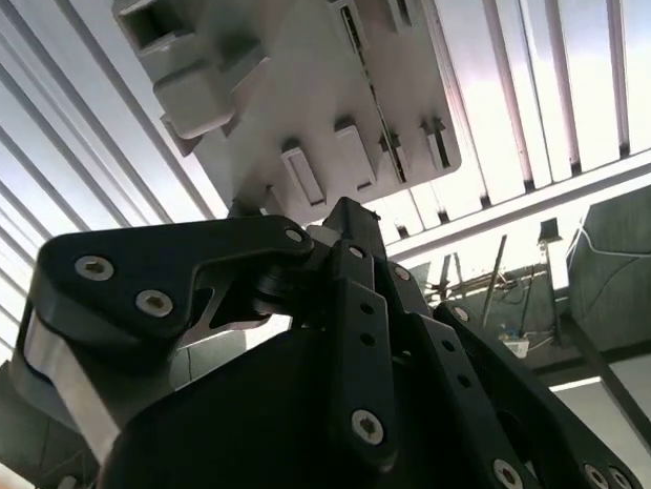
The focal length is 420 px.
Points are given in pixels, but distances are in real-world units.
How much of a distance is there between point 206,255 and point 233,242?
0.010 m

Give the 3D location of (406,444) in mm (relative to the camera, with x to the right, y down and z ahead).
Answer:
(15, 36, 74)

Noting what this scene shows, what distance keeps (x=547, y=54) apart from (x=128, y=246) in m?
0.340

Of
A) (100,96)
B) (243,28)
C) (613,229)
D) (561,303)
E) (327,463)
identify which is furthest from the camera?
(561,303)

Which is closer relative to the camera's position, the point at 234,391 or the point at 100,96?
the point at 234,391

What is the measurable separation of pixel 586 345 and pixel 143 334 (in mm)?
1799

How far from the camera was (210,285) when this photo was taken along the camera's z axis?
9.7 centimetres

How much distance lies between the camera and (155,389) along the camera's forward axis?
72mm

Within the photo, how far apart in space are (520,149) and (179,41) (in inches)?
11.24

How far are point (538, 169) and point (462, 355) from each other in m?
0.321

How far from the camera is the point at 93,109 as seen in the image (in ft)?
1.104

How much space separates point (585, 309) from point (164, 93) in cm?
171.8

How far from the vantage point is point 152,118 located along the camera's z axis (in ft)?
1.115

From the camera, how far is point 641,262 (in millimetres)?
1415

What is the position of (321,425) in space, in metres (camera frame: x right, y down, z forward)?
(-0.001, 0.029, 0.067)

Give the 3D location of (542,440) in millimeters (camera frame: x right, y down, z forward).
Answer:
(48, 43, 92)

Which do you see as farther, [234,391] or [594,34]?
[594,34]

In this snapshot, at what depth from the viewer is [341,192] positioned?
0.366 m

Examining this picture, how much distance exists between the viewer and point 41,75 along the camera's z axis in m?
0.322

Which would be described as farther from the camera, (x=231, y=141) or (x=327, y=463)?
(x=231, y=141)

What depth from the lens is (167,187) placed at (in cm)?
37.3

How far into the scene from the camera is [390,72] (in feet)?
1.025

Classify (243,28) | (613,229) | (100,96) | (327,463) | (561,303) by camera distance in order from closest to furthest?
(327,463) < (243,28) < (100,96) < (613,229) < (561,303)
